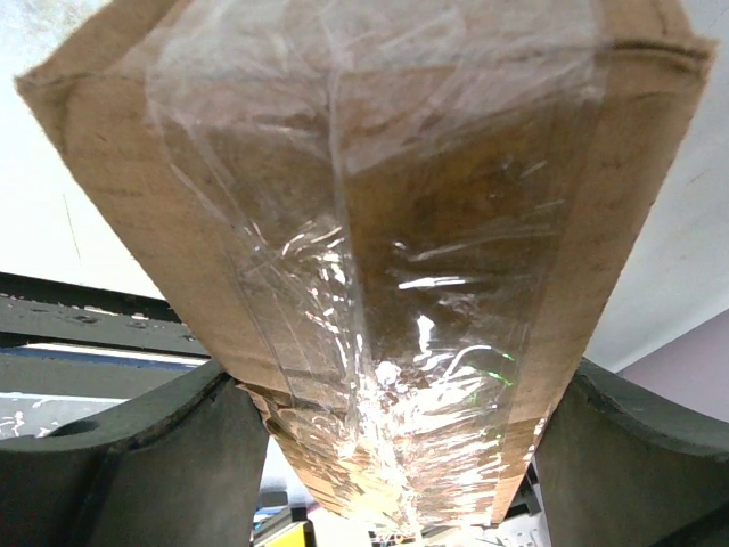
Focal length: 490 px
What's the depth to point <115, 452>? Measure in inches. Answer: 2.6 in.
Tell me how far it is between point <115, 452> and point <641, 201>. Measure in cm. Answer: 7.4 cm.
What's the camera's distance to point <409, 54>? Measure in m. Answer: 0.052 m.
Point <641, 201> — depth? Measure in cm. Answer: 5.7 cm.
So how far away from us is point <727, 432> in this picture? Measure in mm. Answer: 66 mm.
